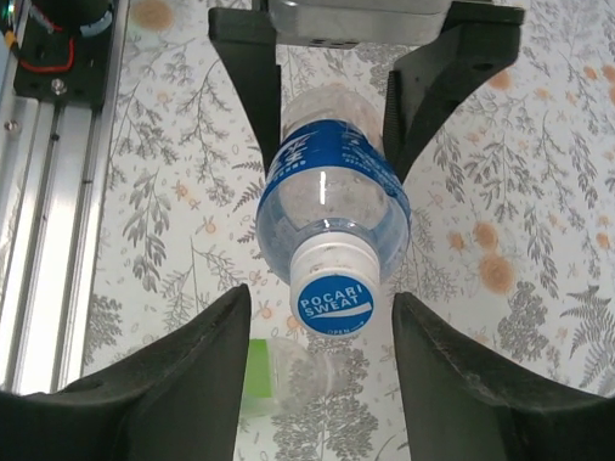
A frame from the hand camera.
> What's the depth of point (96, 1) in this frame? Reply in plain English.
From the viewpoint of this photo, point (96, 1) is 16.6 in away.
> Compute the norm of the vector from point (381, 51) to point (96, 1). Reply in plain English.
The actual distance between point (381, 51) and point (96, 1) is close to 11.7 in.
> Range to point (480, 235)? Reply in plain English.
The distance from the camera to point (480, 235) is 19.6 in.
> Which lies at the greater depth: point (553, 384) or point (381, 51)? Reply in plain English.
Comparing how far point (553, 384) and point (381, 51) are from the camera, the farther is point (381, 51).
